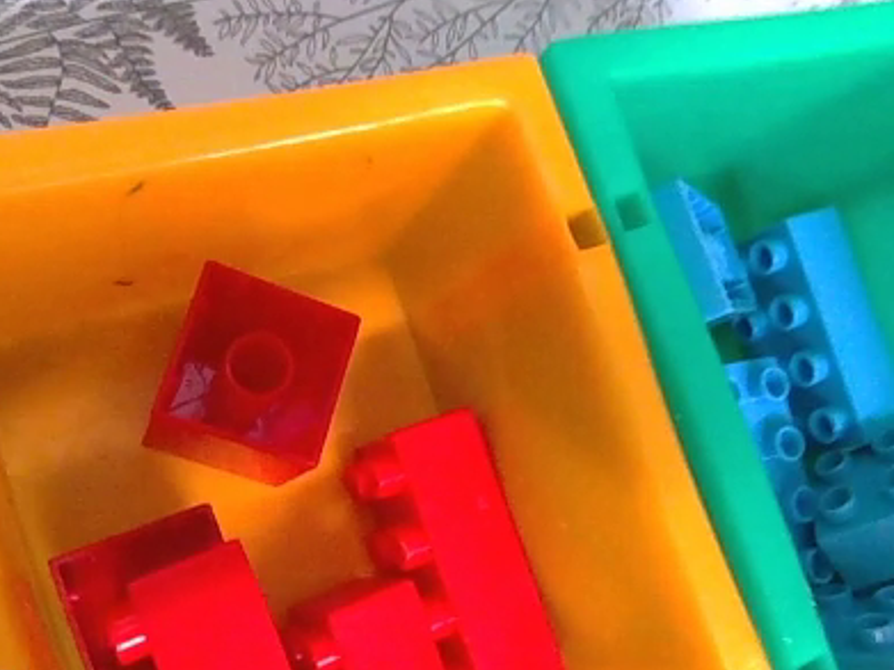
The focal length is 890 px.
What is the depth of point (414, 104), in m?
0.152
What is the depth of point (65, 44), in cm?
21.1
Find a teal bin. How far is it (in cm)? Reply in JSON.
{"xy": [867, 110], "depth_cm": 21.9}
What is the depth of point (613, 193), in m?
0.161
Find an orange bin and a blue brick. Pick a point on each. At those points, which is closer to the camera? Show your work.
Orange bin: at (8, 277), depth: about 14.7 cm
Blue brick: at (815, 323), depth: about 23.5 cm
Depths: 14.7 < 23.5
Closer: orange bin
